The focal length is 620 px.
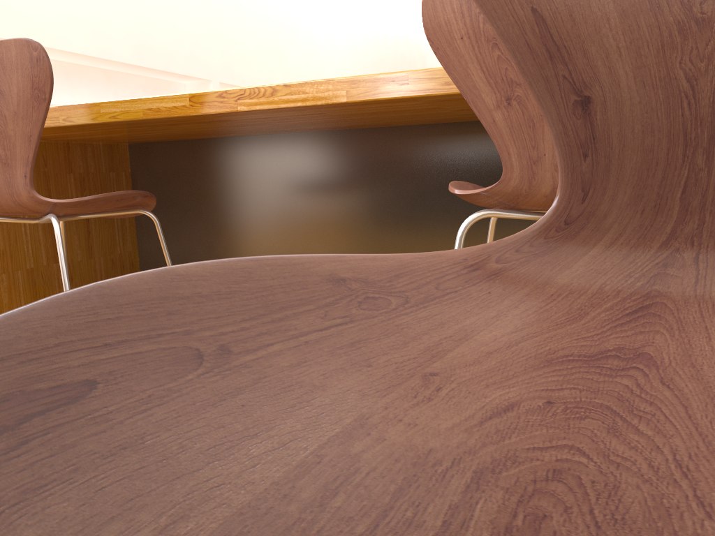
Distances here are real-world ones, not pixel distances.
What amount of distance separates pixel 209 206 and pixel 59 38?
57.9 inches

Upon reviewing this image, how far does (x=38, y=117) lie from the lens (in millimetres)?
1170

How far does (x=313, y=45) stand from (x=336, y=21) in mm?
655

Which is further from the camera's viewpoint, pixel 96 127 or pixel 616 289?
pixel 96 127

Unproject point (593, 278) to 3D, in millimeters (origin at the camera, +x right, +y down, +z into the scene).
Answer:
(92, 4, 242)

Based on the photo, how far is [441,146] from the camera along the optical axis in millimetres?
1869

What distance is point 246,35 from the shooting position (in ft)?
14.8

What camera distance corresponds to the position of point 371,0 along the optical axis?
7.22 m

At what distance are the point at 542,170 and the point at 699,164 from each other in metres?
0.61

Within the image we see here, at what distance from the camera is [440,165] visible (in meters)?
1.88

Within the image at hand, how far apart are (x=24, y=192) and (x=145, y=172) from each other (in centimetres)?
107

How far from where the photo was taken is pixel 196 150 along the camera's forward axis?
7.17 feet

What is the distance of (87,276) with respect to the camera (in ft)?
6.97

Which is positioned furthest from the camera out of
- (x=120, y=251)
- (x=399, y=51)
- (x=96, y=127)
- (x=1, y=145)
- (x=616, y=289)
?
(x=399, y=51)

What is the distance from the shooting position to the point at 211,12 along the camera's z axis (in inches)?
161

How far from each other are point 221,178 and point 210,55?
2275mm

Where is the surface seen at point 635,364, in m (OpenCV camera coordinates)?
(0.08, 0.03, 0.19)

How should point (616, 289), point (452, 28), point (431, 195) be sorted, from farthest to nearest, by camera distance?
point (431, 195) > point (452, 28) > point (616, 289)

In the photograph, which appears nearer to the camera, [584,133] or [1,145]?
[584,133]

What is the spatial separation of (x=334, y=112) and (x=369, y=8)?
6.01 m

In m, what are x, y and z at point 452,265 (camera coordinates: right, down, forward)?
(0.04, 0.00, 0.26)

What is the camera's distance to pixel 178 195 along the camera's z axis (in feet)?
7.37

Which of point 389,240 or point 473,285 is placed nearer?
point 473,285
